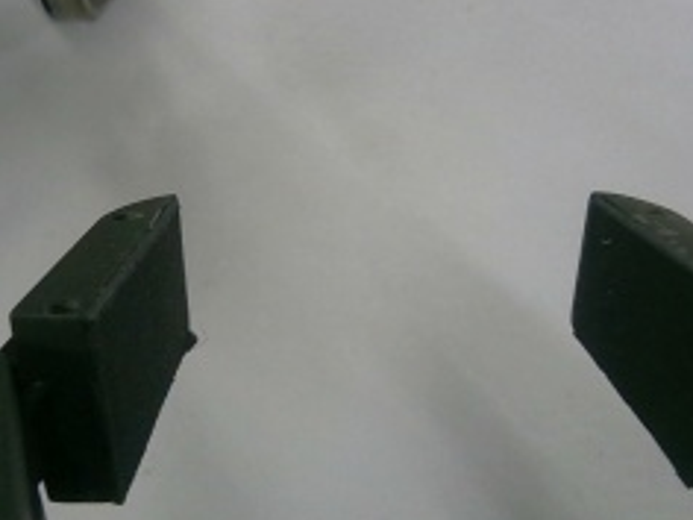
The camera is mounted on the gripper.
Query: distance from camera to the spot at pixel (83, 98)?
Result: Looks like 28.9 cm.
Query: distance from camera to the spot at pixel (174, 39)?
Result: Looks like 29.5 cm.
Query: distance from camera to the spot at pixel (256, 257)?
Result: Looks like 21.0 cm.
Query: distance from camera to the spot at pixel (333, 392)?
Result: Looks like 17.6 cm.
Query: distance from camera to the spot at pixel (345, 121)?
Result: Looks like 23.4 cm.
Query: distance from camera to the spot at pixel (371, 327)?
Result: Looks like 18.4 cm.
